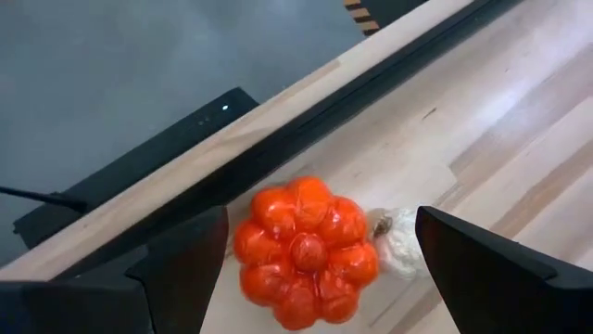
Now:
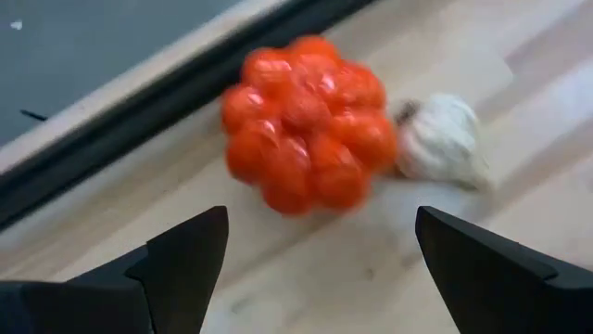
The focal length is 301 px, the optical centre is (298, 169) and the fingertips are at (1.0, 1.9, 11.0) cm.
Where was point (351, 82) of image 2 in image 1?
[342, 222]
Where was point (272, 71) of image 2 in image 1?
[280, 216]
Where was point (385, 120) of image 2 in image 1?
[369, 248]
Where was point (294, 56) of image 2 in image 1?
[296, 199]
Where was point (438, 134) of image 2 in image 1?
[406, 249]
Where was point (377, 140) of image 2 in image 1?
[365, 272]
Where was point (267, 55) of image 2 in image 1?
[275, 198]
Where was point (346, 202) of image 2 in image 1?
[343, 317]
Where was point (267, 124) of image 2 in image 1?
[278, 264]
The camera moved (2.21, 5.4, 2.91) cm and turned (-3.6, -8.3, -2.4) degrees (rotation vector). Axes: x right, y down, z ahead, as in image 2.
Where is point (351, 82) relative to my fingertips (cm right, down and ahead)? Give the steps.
Same point in image 1: (342, 222)
Lens distortion: small
With the camera's turn undone = (342, 222) rotated by (3.6, 8.3, 2.4) degrees = (385, 207)
Disparity in y = 207 - 82 = 125 px
Pixels from centre = 207 - 169 = 38 px
Depth = (focal length · move down - pixels from centre · move ahead) / disparity = (301 · 5.4 - 38 · 2.91) / 125 = (1625.4 - 110.58) / 125 = 1514.82 / 125 = 12.1 cm
Right of the camera = (x - centre x) · depth / focal length = (351 - 298) · 12.1 / 301 = 2.1 cm
Down from the camera = (y - centre y) · depth / focal length = (82 - 169) · 12.1 / 301 = -3.5 cm
From the fingertips = (right, down, depth) - fingertips = (2.1, -3.5, 12.1) - (1.0, 1.9, 11.0) = (1.1, -5.4, 1.1) cm
Between the fingers? no
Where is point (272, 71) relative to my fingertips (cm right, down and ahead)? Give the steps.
Same point in image 1: (280, 216)
Lens distortion: small
With the camera's turn undone = (280, 216) rotated by (3.6, 8.3, 2.4) degrees = (322, 197)
Disparity in y = 197 - 71 = 126 px
Pixels from centre = 197 - 169 = 28 px
Depth = (focal length · move down - pixels from centre · move ahead) / disparity = (301 · 5.4 - 28 · 2.91) / 126 = (1625.4 - 81.48) / 126 = 1543.92 / 126 = 12.3 cm
Right of the camera = (x - centre x) · depth / focal length = (272 - 298) · 12.3 / 301 = -1.1 cm
Down from the camera = (y - centre y) · depth / focal length = (71 - 169) · 12.3 / 301 = -4.0 cm
From the fingertips = (right, down, depth) - fingertips = (-1.1, -4.0, 12.3) - (1.0, 1.9, 11.0) = (-2.1, -5.9, 1.3) cm
Between the fingers? no
